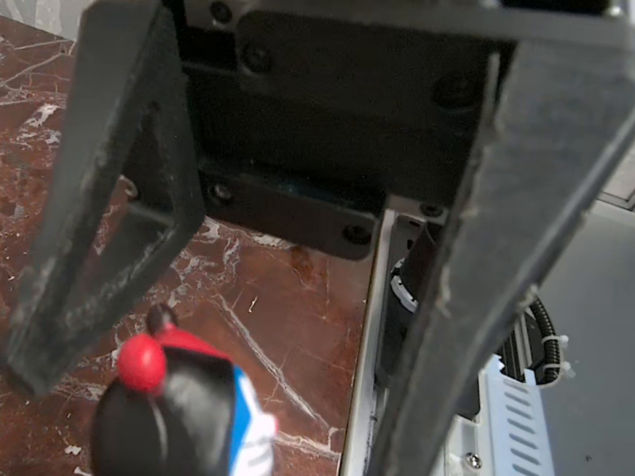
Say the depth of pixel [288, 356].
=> 36.6 cm
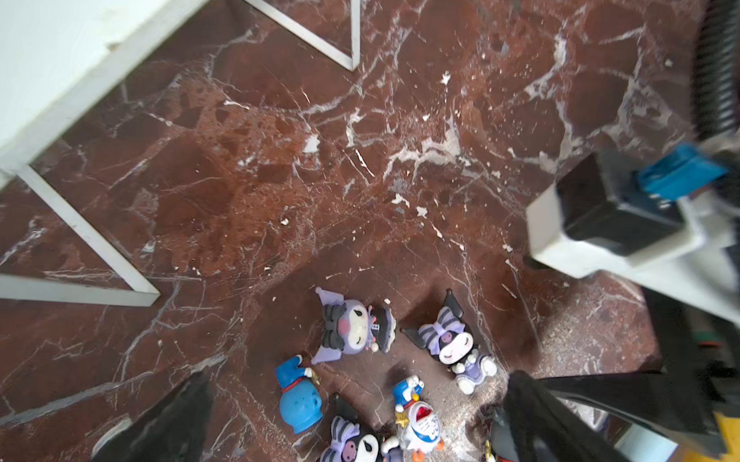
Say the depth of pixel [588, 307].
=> 27.0 cm
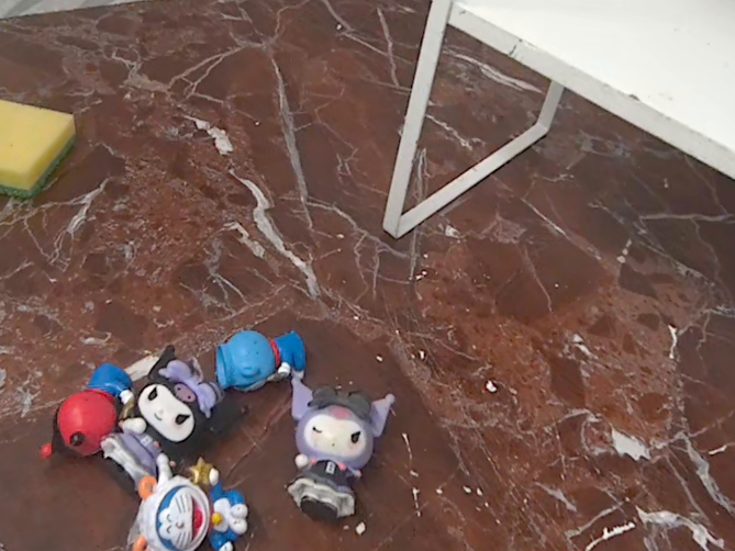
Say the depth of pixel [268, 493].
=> 36.9 cm
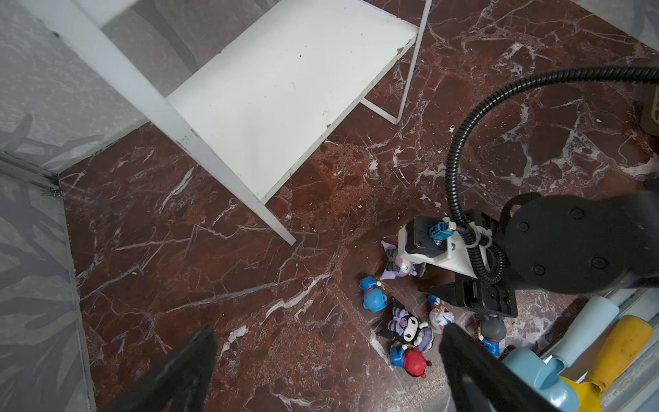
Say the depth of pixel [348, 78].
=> 27.6 cm
